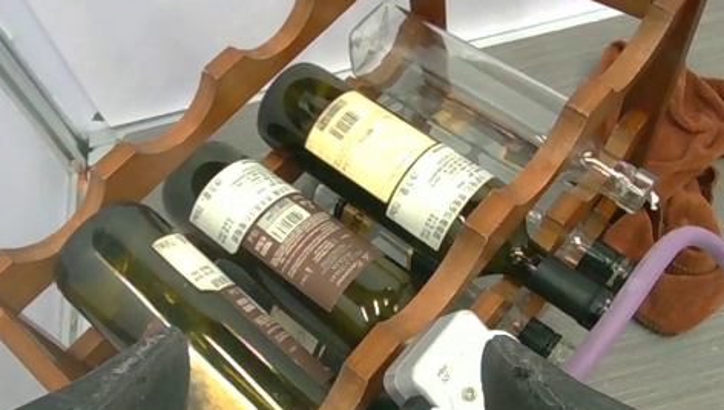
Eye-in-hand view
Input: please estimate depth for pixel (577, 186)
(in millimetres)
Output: 481 millimetres, roughly.
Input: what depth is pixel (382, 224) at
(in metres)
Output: The depth is 0.473 metres.
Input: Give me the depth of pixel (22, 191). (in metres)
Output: Roughly 0.686 metres.
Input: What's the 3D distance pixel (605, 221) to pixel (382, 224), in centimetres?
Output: 22.7 centimetres or so.
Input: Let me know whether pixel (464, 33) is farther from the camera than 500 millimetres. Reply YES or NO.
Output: YES
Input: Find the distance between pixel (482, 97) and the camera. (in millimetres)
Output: Estimated at 521 millimetres.
